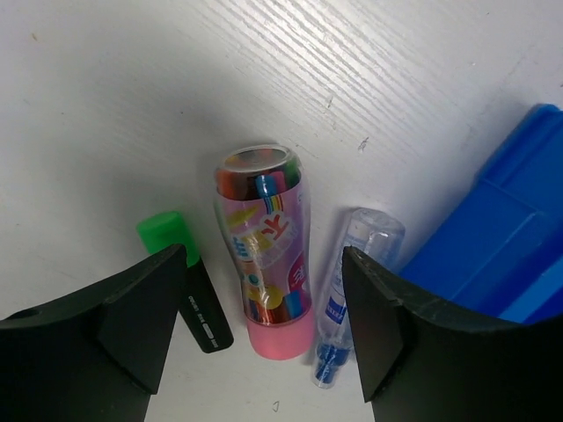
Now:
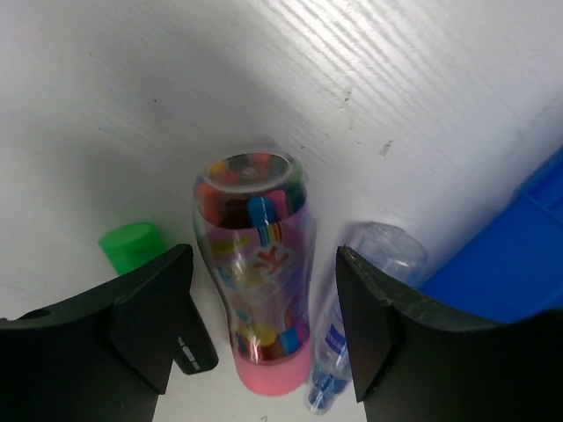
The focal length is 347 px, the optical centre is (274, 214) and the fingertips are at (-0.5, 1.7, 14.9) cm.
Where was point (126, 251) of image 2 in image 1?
[155, 235]
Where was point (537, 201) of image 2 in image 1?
[493, 182]
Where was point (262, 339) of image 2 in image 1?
[270, 301]
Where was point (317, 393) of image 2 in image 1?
[322, 366]
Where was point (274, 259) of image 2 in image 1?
[278, 226]
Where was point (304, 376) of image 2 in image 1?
[309, 343]
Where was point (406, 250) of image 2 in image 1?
[387, 225]
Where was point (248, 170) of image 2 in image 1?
[255, 159]
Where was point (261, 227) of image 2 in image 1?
[266, 198]
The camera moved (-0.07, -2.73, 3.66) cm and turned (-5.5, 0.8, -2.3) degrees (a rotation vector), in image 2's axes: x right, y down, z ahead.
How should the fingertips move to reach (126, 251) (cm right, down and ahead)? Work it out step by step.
Same point in image 1: (155, 235)
Lens distortion: small
Corrected for the turn = (155, 235) rotated by (5.5, -0.8, 2.3) degrees = (150, 197)
Parallax in y = 197 - 251 = -54 px
Pixels from centre = 197 - 214 = -17 px
Depth = (focal length × move down - pixels from centre × move ahead) / parallax = (347 × (-2.73) - (-17) × 3.66) / (-54) = (-947.31 - (-62.22)) / (-54) = -885.09 / (-54) = 16.4 cm
Right of the camera = (x - centre x) × depth / focal length = (126 - 274) × 16.4 / 347 = -7.0 cm
Down from the camera = (y - centre y) × depth / focal length = (251 - 214) × 16.4 / 347 = 1.7 cm
Offset = (right, down, depth) - fingertips = (-7.0, 1.7, 16.4) - (-0.5, 1.7, 14.9) = (-6.5, 0.0, 1.5) cm
If I closed now, would that point be between the fingertips? no
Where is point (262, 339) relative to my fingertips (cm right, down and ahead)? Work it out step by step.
Same point in image 1: (270, 301)
Lens distortion: small
Corrected for the turn = (270, 301) rotated by (5.5, -0.8, 2.3) degrees = (263, 266)
Parallax in y = 266 - 339 = -73 px
Pixels from centre = 266 - 214 = 52 px
Depth = (focal length × move down - pixels from centre × move ahead) / parallax = (347 × (-2.73) - 52 × 3.66) / (-73) = (-947.31 - 190.32) / (-73) = -1137.63 / (-73) = 15.6 cm
Right of the camera = (x - centre x) × depth / focal length = (262 - 274) × 15.6 / 347 = -0.5 cm
Down from the camera = (y - centre y) × depth / focal length = (339 - 214) × 15.6 / 347 = 5.6 cm
Offset = (right, down, depth) - fingertips = (-0.5, 5.6, 15.6) - (-0.5, 1.7, 14.9) = (0.0, 3.9, 0.7) cm
If I closed now, would that point be between the fingertips? no
